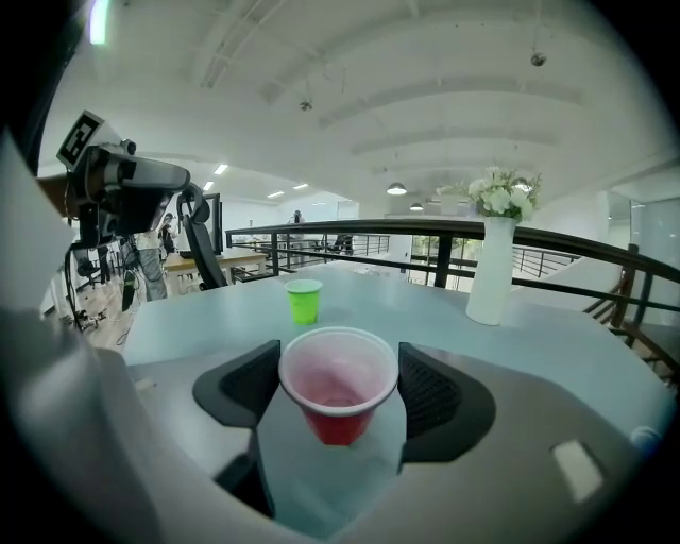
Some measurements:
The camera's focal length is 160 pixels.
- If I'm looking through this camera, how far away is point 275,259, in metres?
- 1.526 m
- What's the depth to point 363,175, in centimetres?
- 557.4 cm
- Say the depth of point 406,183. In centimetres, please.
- 573.3 cm
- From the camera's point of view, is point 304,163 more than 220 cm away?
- Yes
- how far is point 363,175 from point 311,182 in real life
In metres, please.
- 2.464 m
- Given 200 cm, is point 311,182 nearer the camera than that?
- No
